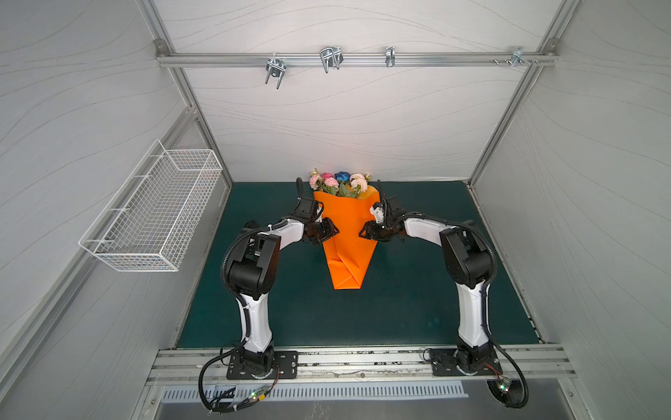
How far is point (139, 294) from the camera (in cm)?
70.6
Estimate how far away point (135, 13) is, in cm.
71.2
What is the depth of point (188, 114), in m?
0.910
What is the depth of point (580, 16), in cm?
72.8
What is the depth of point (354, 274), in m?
0.919
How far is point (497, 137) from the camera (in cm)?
105.8
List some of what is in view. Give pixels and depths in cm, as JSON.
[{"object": "small metal bracket", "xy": [389, 58], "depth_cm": 80.1}, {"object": "aluminium front rail", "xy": [169, 365], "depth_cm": 76.3}, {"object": "white wire basket", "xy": [151, 223], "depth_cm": 69.6}, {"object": "right metal bolt clamp", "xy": [517, 56], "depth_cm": 78.4}, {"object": "white vent grille", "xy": [258, 393], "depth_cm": 69.4}, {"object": "aluminium top crossbar", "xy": [165, 60], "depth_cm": 79.1}]
